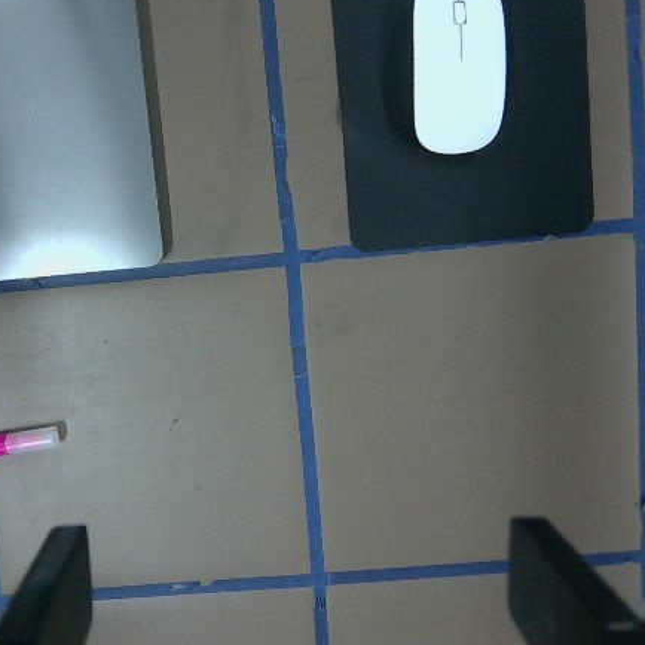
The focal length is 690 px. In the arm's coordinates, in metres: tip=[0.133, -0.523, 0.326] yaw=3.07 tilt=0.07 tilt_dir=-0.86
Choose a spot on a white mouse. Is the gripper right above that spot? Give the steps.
White mouse: at (459, 61)
Spot straight below the gripper: (285, 340)
Error right in the image ≈ 0.113 m
Error up in the image ≈ 0.182 m
Image right, in the arm's axes = (cos(yaw), sin(yaw)) = (cos(3.07), sin(3.07)) = (-0.997, 0.072)
Image up, in the arm's axes = (-sin(yaw), cos(yaw)) = (-0.072, -0.997)
Move = error right × image right + error up × image up = 0.113 × (-0.997, 0.072) + 0.182 × (-0.072, -0.997) = (-0.126, -0.173) m
Goal = tip + move = (0.133, -0.523) + (-0.126, -0.173) = (0.007, -0.696) m
Length of the move = √((-0.126)² + (-0.173)²) = 0.214 m
Lined up (within 0.02 m)? 0.214 ≥ 0.02, so no
